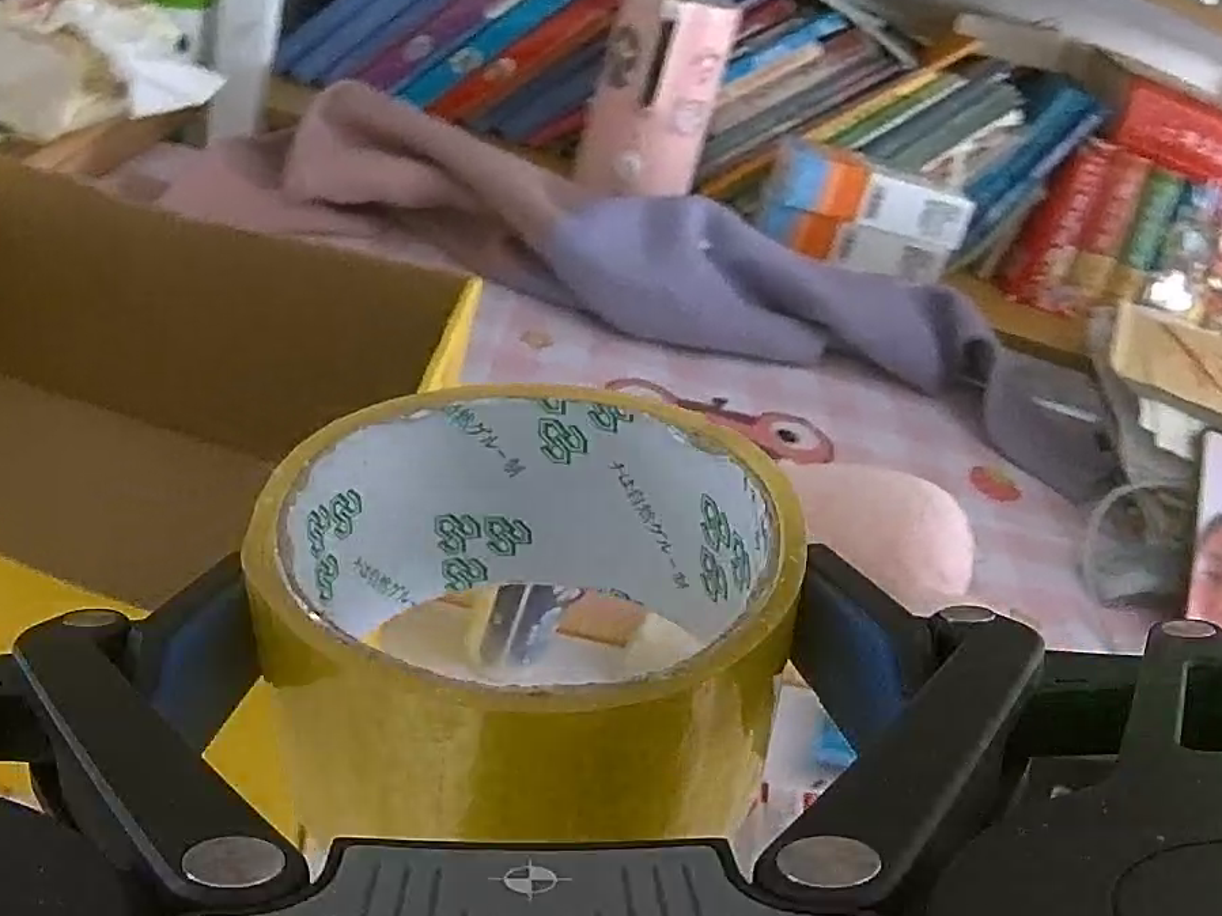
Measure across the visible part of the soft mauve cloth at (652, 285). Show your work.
Actual span ≈ 9.5 cm
Edges: (637, 335), (682, 197)
Span in pixels = √((682 - 637)² + (335 - 197)²) = 145 px
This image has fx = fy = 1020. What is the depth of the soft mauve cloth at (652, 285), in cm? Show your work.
Distance = focal length · actual span / span in pixels = 1020 · 9.5 / 145 = 66.8 cm
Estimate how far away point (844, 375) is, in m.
0.665
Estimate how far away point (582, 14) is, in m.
0.740
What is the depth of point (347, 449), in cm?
14.2
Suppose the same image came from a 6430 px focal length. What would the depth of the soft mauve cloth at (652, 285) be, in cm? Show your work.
Distance = focal length · actual span / span in pixels = 6430 · 9.5 / 145 = 421.3 cm
